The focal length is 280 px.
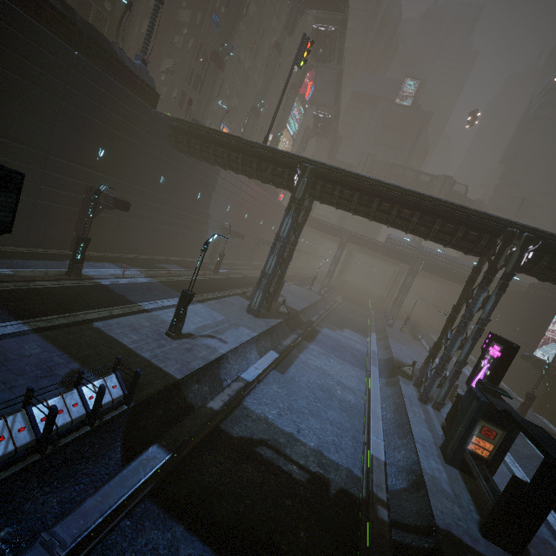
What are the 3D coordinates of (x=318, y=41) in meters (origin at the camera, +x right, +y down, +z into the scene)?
(6.14, -36.01, 42.28)

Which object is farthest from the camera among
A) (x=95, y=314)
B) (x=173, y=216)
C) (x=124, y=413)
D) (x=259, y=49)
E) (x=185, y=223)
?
(x=259, y=49)

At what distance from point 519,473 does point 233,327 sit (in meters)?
17.1

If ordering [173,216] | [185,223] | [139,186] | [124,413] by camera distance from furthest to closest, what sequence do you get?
[185,223]
[173,216]
[139,186]
[124,413]

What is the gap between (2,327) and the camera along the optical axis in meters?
9.91

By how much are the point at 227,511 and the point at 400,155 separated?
82.3 meters

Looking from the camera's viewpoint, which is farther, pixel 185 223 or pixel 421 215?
pixel 185 223

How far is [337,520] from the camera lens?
9.00 meters

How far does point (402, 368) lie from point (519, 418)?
12.9 metres

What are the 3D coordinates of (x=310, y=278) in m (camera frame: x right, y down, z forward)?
(6.45, 0.09, 55.06)

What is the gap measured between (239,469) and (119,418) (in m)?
4.27

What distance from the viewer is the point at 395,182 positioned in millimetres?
61844

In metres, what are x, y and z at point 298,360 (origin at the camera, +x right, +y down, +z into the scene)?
(1.46, 5.89, 19.94)

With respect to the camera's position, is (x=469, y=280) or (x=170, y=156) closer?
(x=469, y=280)

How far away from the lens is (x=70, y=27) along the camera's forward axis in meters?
15.5

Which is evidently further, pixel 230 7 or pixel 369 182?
pixel 230 7

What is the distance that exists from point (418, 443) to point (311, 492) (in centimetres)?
662

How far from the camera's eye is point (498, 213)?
218 ft

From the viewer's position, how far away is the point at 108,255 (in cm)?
2231

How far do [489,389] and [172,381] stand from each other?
47.9 ft

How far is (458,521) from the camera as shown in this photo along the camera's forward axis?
9461 millimetres

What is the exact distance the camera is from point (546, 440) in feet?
29.5

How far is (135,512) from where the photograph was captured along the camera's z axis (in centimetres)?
707
